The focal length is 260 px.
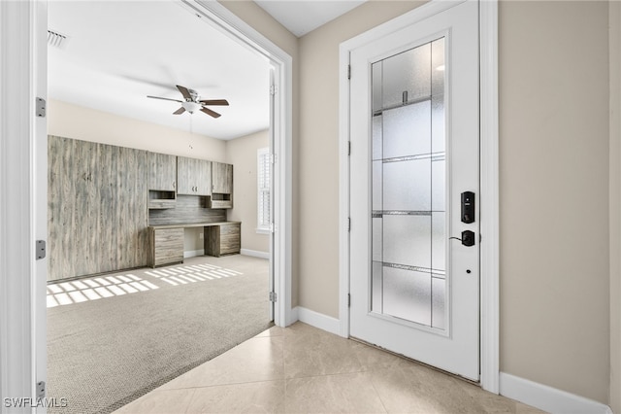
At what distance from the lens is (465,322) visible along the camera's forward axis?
5.35 ft

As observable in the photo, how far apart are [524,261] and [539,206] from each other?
12.5 inches

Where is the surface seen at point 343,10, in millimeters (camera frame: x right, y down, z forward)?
(272, -1647, 2170)

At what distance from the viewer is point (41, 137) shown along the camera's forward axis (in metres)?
1.11

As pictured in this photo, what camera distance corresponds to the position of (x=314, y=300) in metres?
2.40

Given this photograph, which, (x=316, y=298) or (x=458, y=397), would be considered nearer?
(x=458, y=397)

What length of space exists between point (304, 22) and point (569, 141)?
215 cm

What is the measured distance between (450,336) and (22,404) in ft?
7.11

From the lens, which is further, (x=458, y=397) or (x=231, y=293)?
(x=231, y=293)

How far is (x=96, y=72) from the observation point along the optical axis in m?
3.32

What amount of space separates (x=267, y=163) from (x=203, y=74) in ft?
9.01

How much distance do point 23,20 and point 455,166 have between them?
88.4 inches

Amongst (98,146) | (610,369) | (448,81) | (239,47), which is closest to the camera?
(610,369)

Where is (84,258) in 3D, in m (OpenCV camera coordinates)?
(-3.62, 0.82, 4.15)

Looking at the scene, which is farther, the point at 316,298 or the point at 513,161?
the point at 316,298

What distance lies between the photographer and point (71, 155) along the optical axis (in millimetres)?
4004

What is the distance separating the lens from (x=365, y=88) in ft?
6.77

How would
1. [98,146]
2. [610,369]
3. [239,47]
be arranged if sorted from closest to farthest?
[610,369] → [239,47] → [98,146]

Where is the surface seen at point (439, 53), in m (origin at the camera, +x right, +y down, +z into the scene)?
(0.86, -1.03, 1.74)

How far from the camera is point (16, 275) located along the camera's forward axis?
103cm

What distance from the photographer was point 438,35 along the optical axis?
5.70 ft

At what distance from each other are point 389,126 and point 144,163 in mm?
4684

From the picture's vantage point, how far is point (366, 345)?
2047 mm
